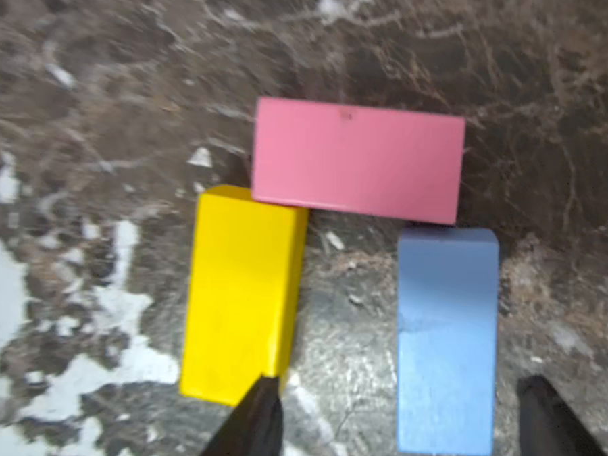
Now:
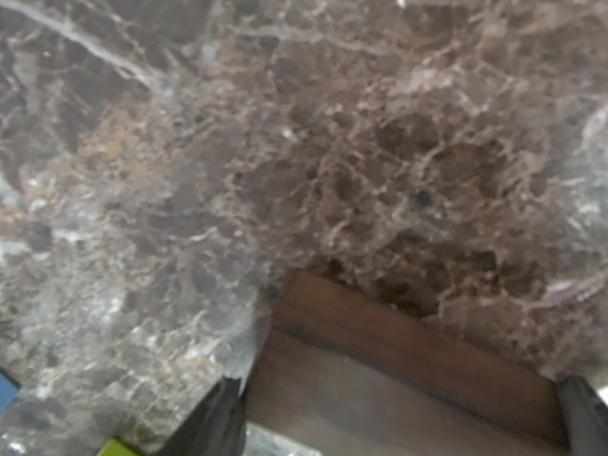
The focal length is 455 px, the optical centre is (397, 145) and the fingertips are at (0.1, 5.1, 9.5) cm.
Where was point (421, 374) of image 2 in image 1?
out of view
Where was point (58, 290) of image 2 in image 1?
[583, 391]
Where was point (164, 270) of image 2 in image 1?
out of view
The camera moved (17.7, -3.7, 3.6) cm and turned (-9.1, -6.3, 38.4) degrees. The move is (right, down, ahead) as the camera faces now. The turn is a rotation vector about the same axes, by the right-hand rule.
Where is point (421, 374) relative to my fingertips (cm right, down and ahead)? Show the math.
In image 1: out of view, so can't triangulate
Depth by eye ~ 8.8 cm
Right of the camera ~ 0.5 cm
Down from the camera ~ 4.2 cm
From the fingertips = (right, down, depth) - fingertips = (0.5, 4.2, 8.8) - (0.1, 5.1, 9.5) = (0.4, -0.9, -0.7) cm
If I closed now, would that point be between the fingertips? maybe
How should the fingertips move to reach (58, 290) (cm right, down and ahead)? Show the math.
In image 1: (583, 391)
Lens distortion: small
Corrected for the turn = (583, 391) rotated by (9.1, 6.3, -38.4) degrees = (725, 139)
Parallax in x = 725 - 58 = 667 px
Pixels from centre = 725 - 397 = 328 px
Depth = (focal length * move right - pixels from centre * move ahead) / parallax = (455 * 17.7 - 328 * 3.6) / 667 = (8053.5 - 1180.8) / 667 = 6872.7 / 667 = 10.3 cm
Right of the camera ~ -7.7 cm
Down from the camera ~ 3.1 cm
From the fingertips = (right, down, depth) - fingertips = (-7.7, 3.1, 10.3) - (0.1, 5.1, 9.5) = (-7.8, -2.0, 0.8) cm
If I closed now, would that point be between the fingertips? no
